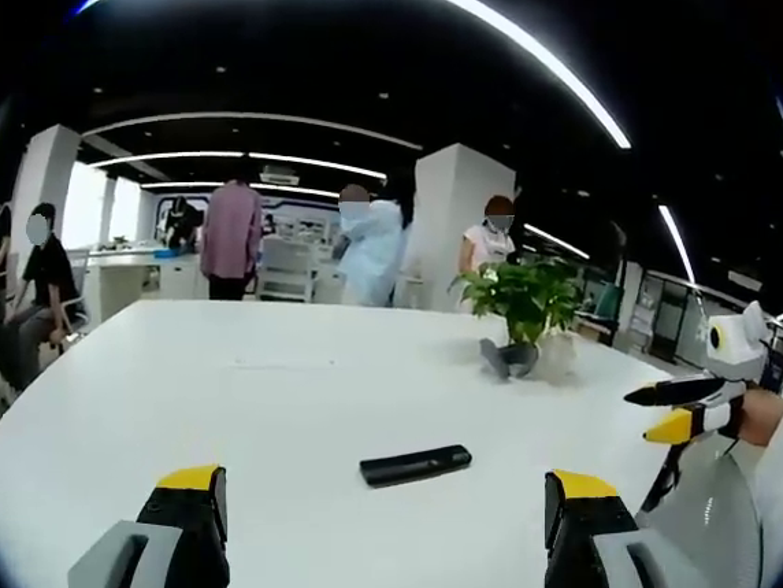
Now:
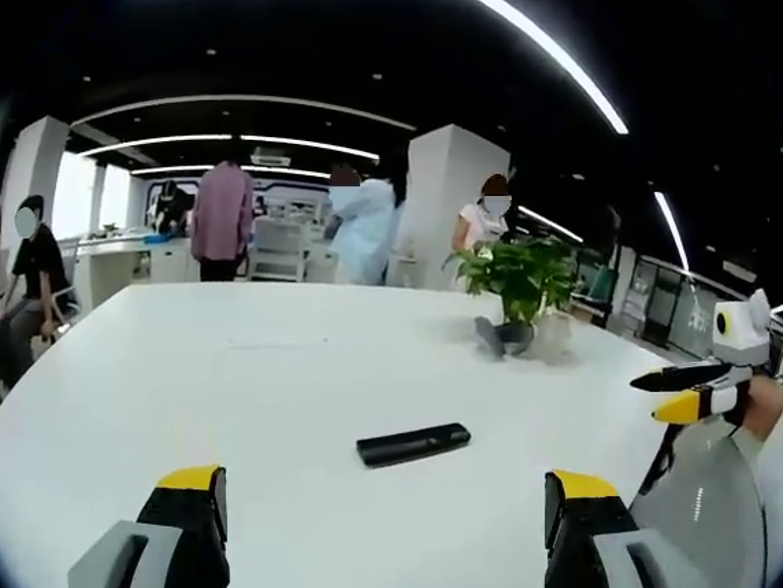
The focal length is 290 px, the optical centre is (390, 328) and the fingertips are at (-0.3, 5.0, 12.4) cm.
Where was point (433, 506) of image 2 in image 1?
[433, 525]
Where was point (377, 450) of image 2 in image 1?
[379, 470]
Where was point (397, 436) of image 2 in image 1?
[400, 457]
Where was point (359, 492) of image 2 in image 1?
[361, 511]
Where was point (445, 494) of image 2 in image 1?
[446, 513]
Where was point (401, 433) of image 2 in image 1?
[404, 455]
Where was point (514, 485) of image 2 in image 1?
[515, 508]
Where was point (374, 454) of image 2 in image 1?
[376, 474]
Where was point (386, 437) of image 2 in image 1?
[389, 459]
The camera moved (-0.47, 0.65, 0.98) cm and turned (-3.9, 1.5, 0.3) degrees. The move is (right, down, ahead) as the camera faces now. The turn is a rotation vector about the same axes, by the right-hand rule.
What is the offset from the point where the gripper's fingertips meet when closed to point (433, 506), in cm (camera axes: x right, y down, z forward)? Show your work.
Same point in image 1: (433, 525)
Lens distortion: too large to triangulate
Depth ≈ 25.6 cm
Right of the camera ≈ 4.4 cm
Down from the camera ≈ 18.3 cm
From the fingertips = (right, down, depth) - fingertips = (4.4, 18.3, 25.6) - (-0.3, 5.0, 12.4) = (4.7, 13.3, 13.2) cm
If I closed now, would that point be between the fingertips? no
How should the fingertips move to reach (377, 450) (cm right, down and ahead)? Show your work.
Same point in image 1: (379, 470)
Lens distortion: small
With the camera's turn undone = (379, 470) rotated by (3.9, -1.5, -0.3) degrees = (373, 447)
Parallax in x = 373 - 377 = -4 px, too small to triangulate
Depth ≈ 30.9 cm
Right of the camera ≈ -1.5 cm
Down from the camera ≈ 13.8 cm
From the fingertips = (right, down, depth) - fingertips = (-1.5, 13.8, 30.9) - (-0.3, 5.0, 12.4) = (-1.2, 8.8, 18.5) cm
If I closed now, would that point be between the fingertips? no
